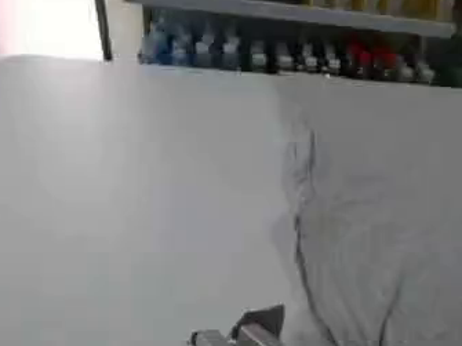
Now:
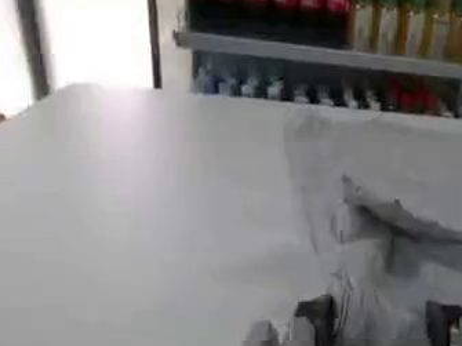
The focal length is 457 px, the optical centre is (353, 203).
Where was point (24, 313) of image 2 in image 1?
out of view
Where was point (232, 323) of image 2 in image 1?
[173, 301]
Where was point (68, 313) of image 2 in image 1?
[19, 299]
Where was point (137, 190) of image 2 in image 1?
[82, 174]
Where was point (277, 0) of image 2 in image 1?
out of view
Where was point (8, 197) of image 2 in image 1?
out of view
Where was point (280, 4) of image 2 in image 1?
out of view
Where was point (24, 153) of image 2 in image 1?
out of view
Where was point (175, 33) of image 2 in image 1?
out of view
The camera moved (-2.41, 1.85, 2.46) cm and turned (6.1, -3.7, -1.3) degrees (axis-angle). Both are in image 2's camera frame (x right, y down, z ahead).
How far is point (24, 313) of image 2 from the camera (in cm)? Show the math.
In image 1: out of view, so can't triangulate
Estimated depth ≈ 20.4 cm
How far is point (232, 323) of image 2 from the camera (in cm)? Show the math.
In image 1: (173, 301)
Lens distortion: small
With the camera's turn undone = (173, 301) rotated by (-6.1, 3.7, 1.3) degrees = (199, 346)
Disparity in x = 199 − 232 = -33 px
Pixels from centre = 199 − 353 = -154 px
Depth = (focal length × move right − pixels from centre × move ahead) / disparity = (457 × (-2.41) − (-154) × 2.46) / (-33) = (-1101.37 − (-378.84)) / (-33) = -722.53 / (-33) = 21.9 cm
